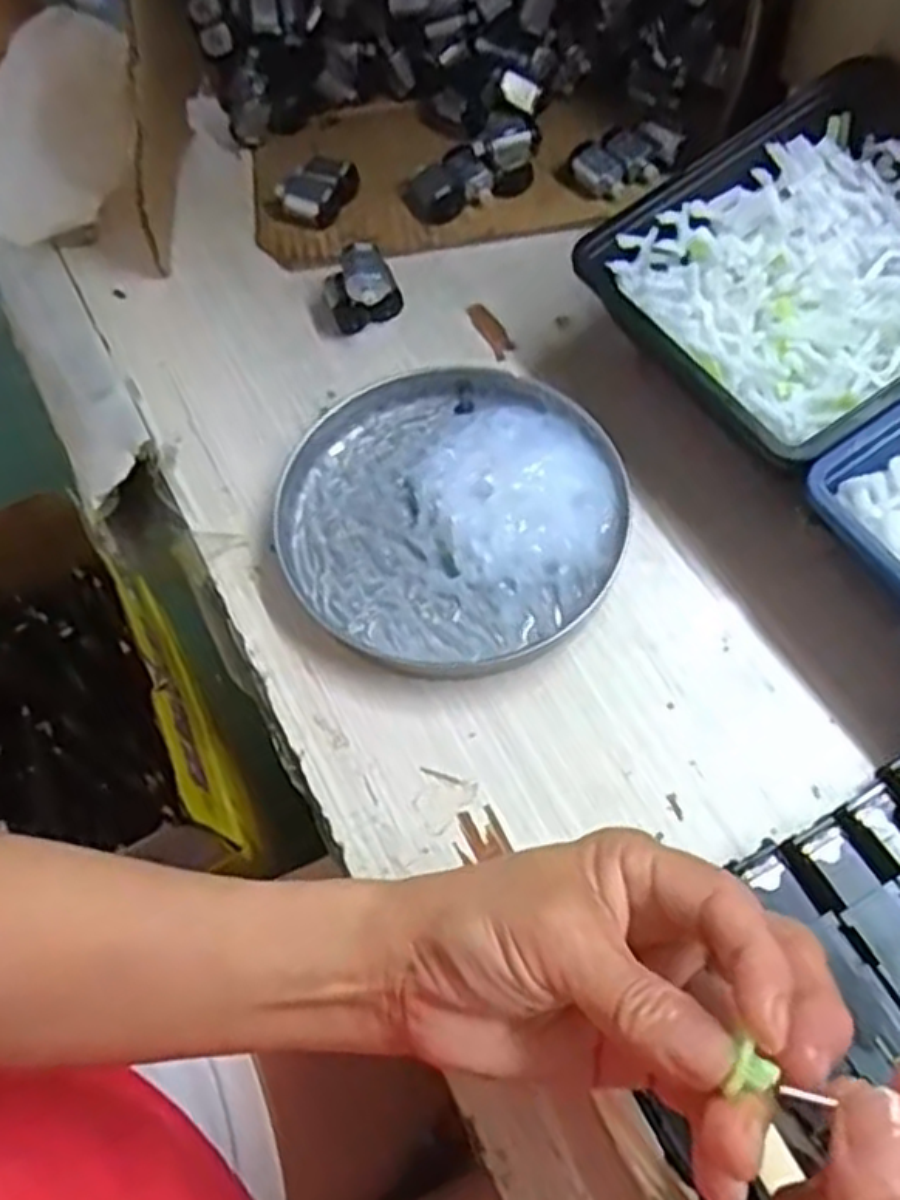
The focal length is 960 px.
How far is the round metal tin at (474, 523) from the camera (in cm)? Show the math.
Edges: (271, 521), (629, 521)
Real size ≈ 15.2 cm
Size in the image = 629 - 271 = 358 px
Distance = focal length · real size / size in the image = 960 · 15.2 / 358 = 40.8 cm
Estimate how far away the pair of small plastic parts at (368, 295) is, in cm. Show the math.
Edges: (349, 244), (381, 323)
Real size ≈ 4.1 cm
Size in the image = √((381 - 349)² + (323 - 244)²) = 85 px
Distance = focal length · real size / size in the image = 960 · 4.1 / 85 = 46.3 cm
